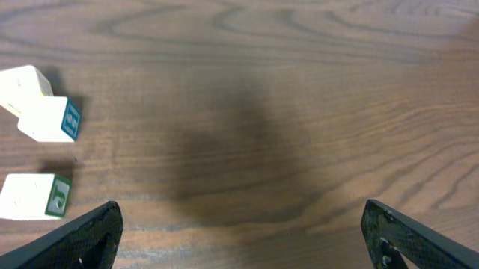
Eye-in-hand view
Measured along the approach axis, the fingertips are short of the block at <35, 193> by 68 mm.
